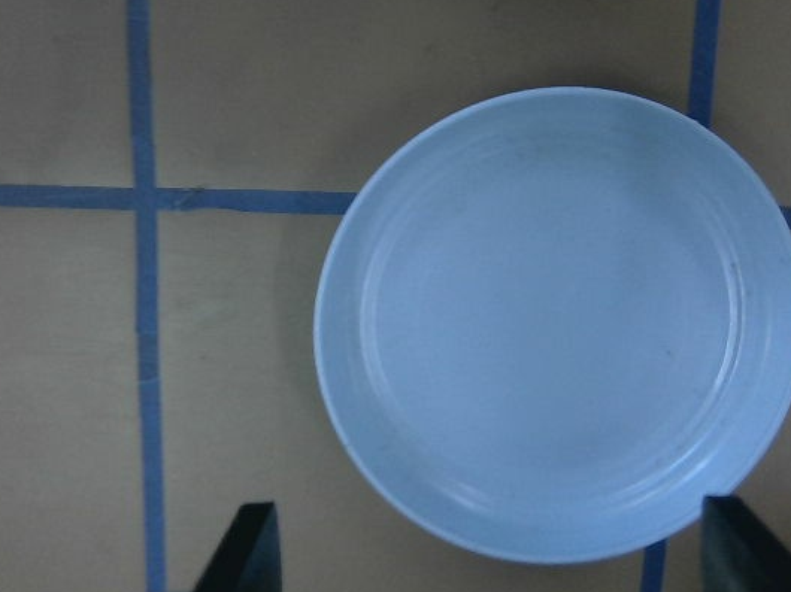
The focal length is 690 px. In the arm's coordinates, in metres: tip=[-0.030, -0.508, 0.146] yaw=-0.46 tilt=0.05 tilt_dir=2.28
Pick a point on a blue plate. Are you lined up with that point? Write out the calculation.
Blue plate: pixel (561, 301)
Where the gripper would land: (476, 364)
Offset right in the image ≈ 0.038 m
Offset up in the image ≈ 0.028 m
Image right, in the arm's axes = (cos(yaw), sin(yaw)) = (cos(-0.46), sin(-0.46)) = (0.896, -0.444)
Image up, in the arm's axes = (-sin(yaw), cos(yaw)) = (0.444, 0.896)
Move = offset right * image right + offset up * image up = 0.038 * (0.896, -0.444) + 0.028 * (0.444, 0.896) = (0.046, 0.008) m
Target = tip + move = (-0.030, -0.508) + (0.046, 0.008) = (0.016, -0.500) m
Distance to move = sqrt(0.046^2 + 0.008^2) = 0.047 m
Lined up (within 0.02 m)? 0.047 >= 0.02, so no
